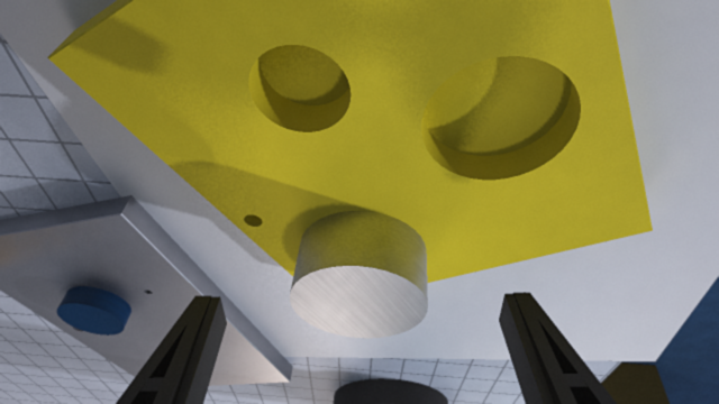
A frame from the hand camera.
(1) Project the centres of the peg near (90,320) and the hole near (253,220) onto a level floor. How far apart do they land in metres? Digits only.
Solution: 0.14
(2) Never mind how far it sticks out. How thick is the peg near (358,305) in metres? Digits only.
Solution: 0.05
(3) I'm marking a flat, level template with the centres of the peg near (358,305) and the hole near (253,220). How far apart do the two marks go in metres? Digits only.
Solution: 0.05
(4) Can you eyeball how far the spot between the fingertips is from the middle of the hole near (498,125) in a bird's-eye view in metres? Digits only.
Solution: 0.05
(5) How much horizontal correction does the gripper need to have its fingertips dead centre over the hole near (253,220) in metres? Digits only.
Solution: 0.05
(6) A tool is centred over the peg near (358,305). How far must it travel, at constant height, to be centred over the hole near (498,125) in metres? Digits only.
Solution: 0.08
